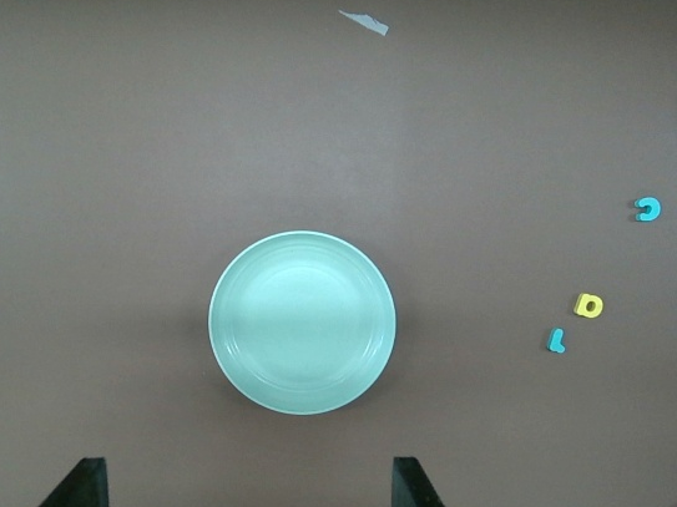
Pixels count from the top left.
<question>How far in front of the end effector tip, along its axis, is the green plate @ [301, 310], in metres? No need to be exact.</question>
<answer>0.37 metres</answer>
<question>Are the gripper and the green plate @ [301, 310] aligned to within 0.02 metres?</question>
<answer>No</answer>
